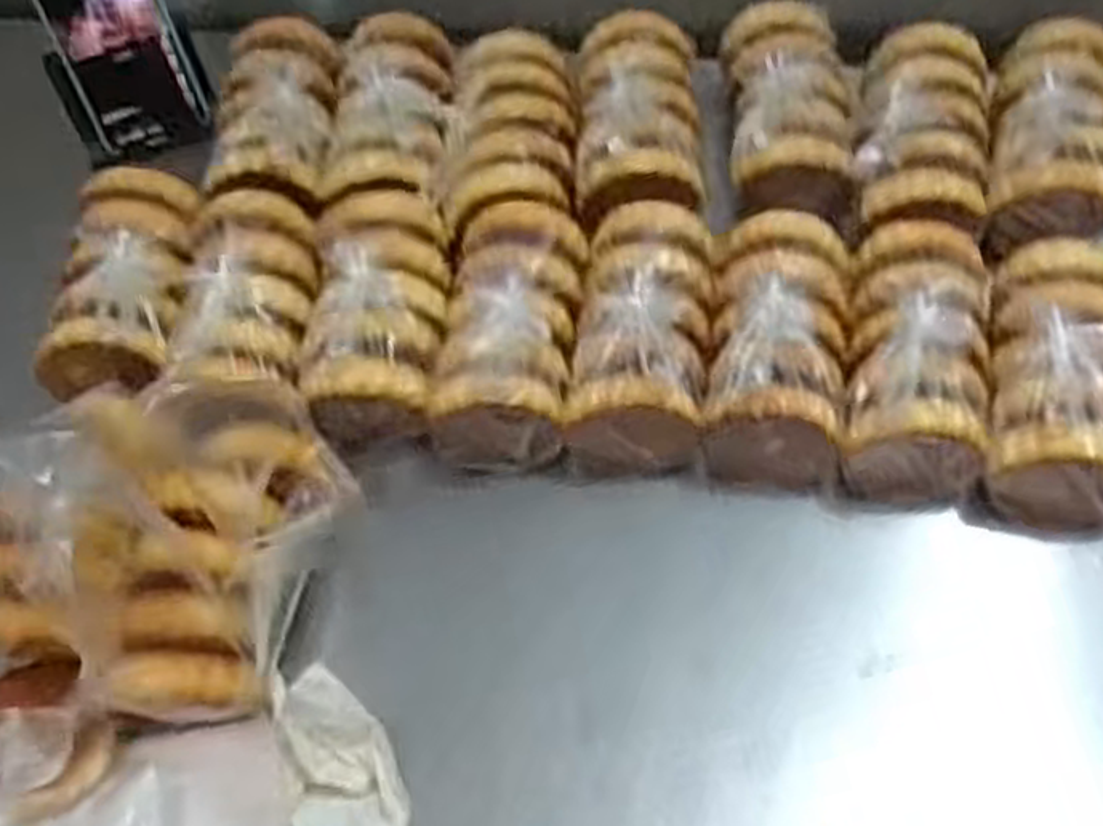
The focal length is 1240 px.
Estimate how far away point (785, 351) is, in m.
0.677
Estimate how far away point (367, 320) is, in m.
0.708
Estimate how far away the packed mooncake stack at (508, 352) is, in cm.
73.2
